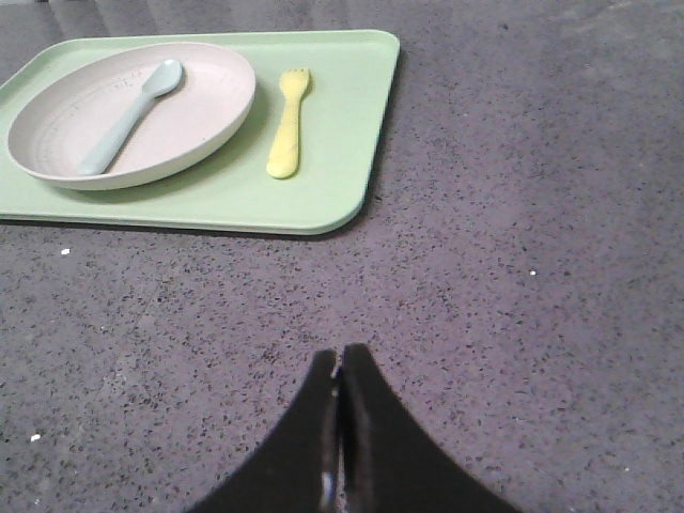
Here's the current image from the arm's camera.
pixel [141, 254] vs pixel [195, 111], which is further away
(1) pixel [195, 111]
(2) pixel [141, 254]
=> 1
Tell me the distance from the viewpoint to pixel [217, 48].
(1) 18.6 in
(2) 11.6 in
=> 1
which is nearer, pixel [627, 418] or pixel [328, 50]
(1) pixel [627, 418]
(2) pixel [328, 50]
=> 1
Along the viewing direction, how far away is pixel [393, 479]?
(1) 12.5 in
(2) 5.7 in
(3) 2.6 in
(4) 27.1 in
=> 3
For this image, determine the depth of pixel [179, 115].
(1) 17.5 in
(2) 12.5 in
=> 1
